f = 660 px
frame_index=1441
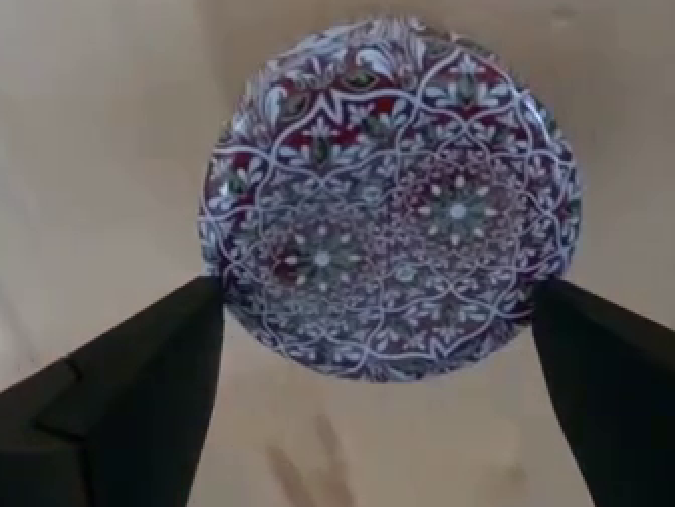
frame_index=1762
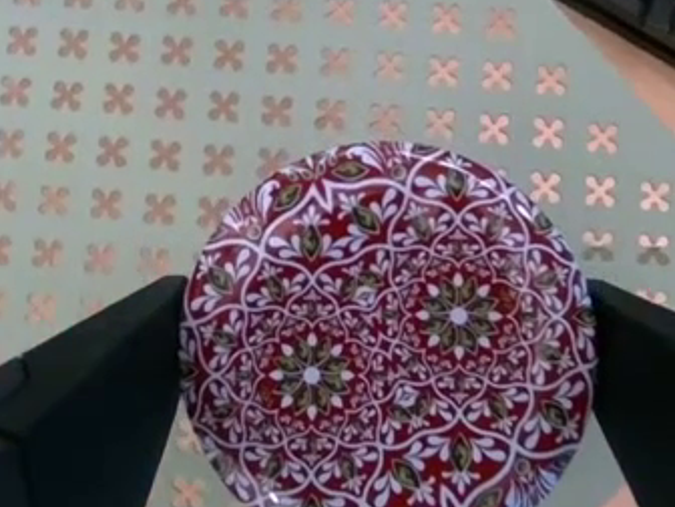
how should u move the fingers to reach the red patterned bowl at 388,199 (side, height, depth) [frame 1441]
left by 0.1cm, up by 2.0cm, back by 0.3cm
